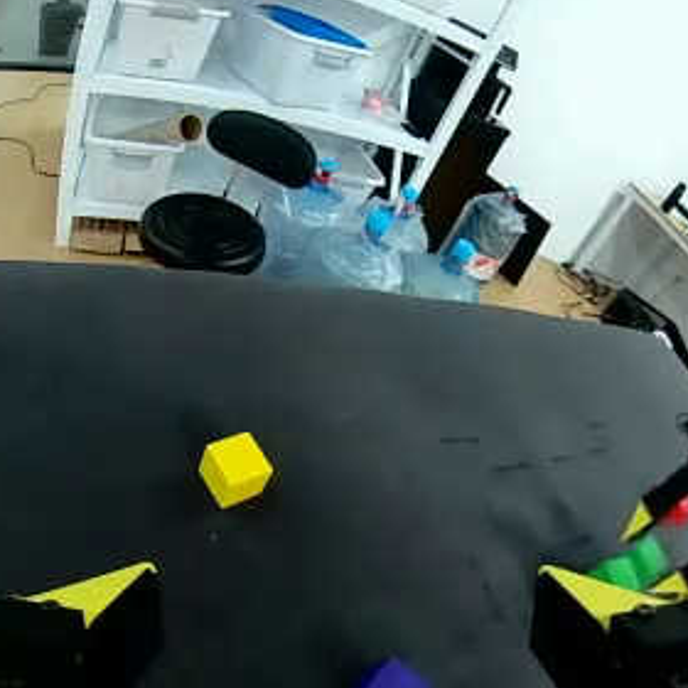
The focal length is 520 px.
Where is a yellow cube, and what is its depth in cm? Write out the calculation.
Pixel: (237, 470)
Opposite edges: (205, 483), (262, 454)
Apparent size = √((262 − 205)² + (483 − 454)²) = 64 px
Actual size ≈ 3.9 cm
Depth = focal length × actual size / apparent size = 520 × 3.9 / 64 = 31.7 cm
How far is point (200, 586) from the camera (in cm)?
26.4
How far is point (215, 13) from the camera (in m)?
1.042
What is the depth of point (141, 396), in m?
0.330
